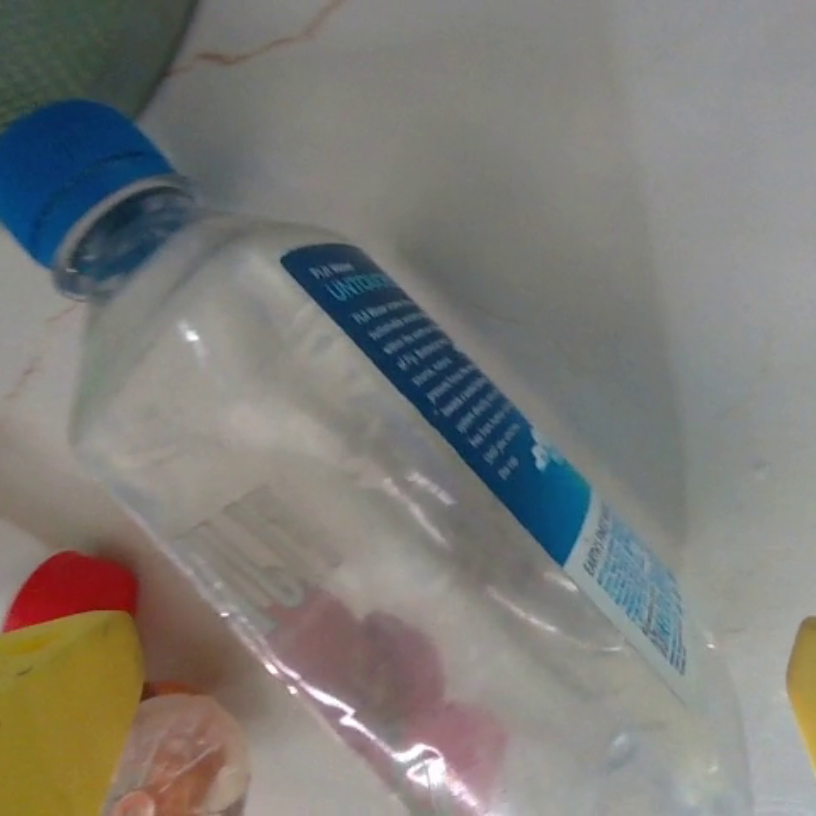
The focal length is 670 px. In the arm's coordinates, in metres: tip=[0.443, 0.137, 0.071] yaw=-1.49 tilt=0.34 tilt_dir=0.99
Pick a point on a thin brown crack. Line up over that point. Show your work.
Thin brown crack: at (208, 58)
Where the gripper would land: (468, 640)
Error right in the image ~ -0.070 m
Error up in the image ~ 0.091 m
Image right, in the arm's axes = (cos(yaw), sin(yaw)) = (cos(-1.49), sin(-1.49)) = (0.081, -0.997)
Image up, in the arm's axes = (-sin(yaw), cos(yaw)) = (0.997, 0.081)
Move = error right * image right + error up * image up = -0.070 * (0.081, -0.997) + 0.091 * (0.997, 0.081) = (0.085, 0.077) m
New position = tip + move = (0.443, 0.137) + (0.085, 0.077) = (0.528, 0.214) m
Distance to move = sqrt(0.085**2 + 0.077**2) = 0.115 m
Already lined up (within 0.02 m)? 0.115 >= 0.02, so no
